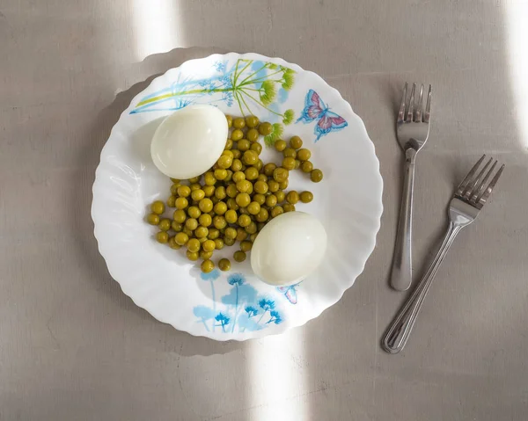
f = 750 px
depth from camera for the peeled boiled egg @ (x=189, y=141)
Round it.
48cm
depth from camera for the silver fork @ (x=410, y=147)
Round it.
53cm
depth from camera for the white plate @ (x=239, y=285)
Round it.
52cm
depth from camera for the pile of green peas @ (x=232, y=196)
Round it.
51cm
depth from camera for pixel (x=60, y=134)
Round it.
54cm
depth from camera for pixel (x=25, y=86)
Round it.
55cm
